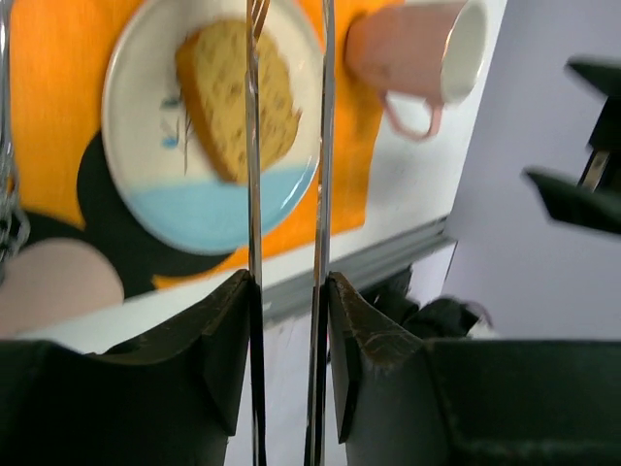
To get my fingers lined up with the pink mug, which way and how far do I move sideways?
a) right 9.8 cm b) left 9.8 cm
a
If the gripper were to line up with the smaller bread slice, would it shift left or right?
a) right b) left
b
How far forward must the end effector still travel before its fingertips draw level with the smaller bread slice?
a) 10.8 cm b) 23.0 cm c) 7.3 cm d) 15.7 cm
d
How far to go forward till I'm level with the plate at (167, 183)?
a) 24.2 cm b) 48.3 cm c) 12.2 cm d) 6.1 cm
c
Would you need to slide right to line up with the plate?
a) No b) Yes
a
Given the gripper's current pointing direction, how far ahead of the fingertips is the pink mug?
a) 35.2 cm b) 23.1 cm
b
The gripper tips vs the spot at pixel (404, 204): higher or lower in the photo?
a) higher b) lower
b
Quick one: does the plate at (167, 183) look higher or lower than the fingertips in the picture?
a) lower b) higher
b
